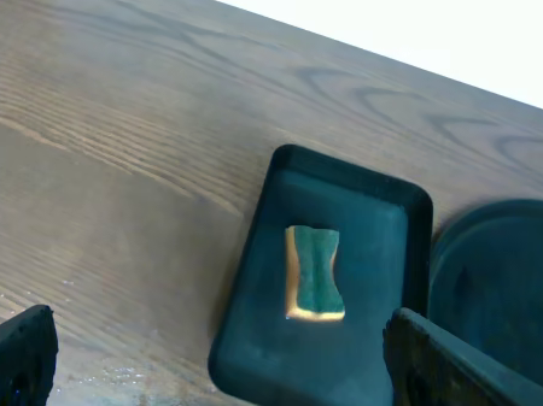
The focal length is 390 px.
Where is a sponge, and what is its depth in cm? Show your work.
Position in the image: (313, 298)
Edges: (314, 229), (315, 320)
Apparent span = √((315 − 314)² + (320 − 229)²) = 91 px
Physical span ≈ 9.2 cm
Depth = focal length × physical span / apparent span = 390 × 9.2 / 91 = 39.4 cm
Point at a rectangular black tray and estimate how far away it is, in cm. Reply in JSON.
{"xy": [284, 362], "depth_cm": 37.1}
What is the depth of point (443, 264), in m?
0.434
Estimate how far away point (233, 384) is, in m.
0.356
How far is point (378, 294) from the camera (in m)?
0.413
